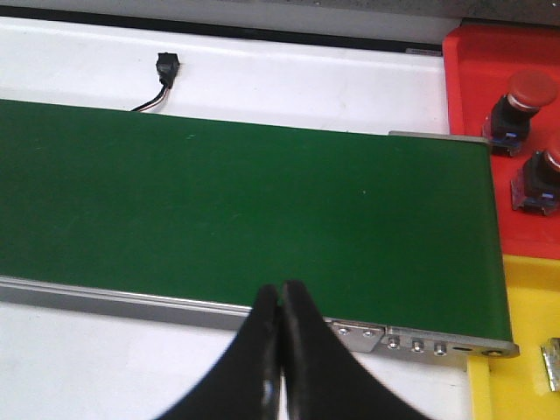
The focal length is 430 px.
From the camera, how far is the red tray at (478, 61)? About 455 mm.
whats closer to the camera the spot at pixel (506, 98) or the yellow tray at (516, 385) The closer one is the yellow tray at (516, 385).
Given the spot at pixel (370, 140) and the spot at pixel (531, 146), return the one farther from the camera. The spot at pixel (531, 146), by depth.
Which sits in front relative to the camera, the spot at pixel (542, 185) or the spot at pixel (62, 246)? The spot at pixel (62, 246) is closer.
Find the depth of the spot at pixel (63, 371). 320 mm.
Work out how far the spot at pixel (82, 198) is from the camera's viewpoint. Around 312 mm.
Can you estimate how far the spot at pixel (506, 98) is from the red tray at (478, 61)? I'd say 113 mm.
